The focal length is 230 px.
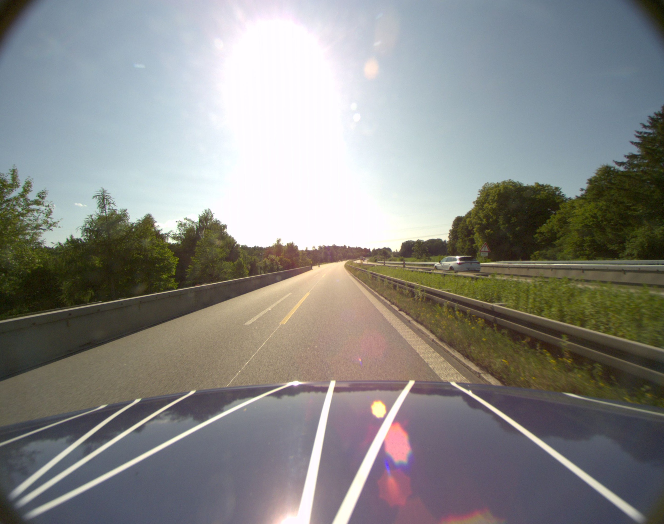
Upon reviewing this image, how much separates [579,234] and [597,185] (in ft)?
33.9

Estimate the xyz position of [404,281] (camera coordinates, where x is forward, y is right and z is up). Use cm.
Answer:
(955, 291, -67)

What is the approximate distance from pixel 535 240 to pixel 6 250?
64.2 meters

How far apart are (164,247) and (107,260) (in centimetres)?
326

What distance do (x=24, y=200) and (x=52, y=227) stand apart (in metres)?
1.32

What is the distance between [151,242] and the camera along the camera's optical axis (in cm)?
1311

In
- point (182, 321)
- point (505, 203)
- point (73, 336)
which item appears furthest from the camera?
point (505, 203)

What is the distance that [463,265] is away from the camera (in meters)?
15.5

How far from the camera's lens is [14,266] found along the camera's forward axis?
312 inches

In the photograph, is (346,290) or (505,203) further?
(505,203)

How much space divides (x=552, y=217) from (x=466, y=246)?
27486mm

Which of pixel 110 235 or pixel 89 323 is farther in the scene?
pixel 110 235

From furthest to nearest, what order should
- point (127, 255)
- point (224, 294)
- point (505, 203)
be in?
point (505, 203) → point (127, 255) → point (224, 294)

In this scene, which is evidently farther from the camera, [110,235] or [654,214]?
[654,214]

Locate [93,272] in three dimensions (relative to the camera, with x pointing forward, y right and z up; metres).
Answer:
(11.36, -11.70, -0.37)

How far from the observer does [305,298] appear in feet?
34.6

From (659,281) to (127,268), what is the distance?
24.2 m

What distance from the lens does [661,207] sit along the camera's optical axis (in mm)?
22207

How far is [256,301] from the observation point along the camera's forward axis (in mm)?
10272

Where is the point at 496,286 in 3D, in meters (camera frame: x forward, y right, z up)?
(5.35, 3.74, -0.49)

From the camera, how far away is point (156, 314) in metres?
6.25

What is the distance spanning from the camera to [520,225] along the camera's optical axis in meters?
47.5

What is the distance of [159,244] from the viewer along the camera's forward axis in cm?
1477
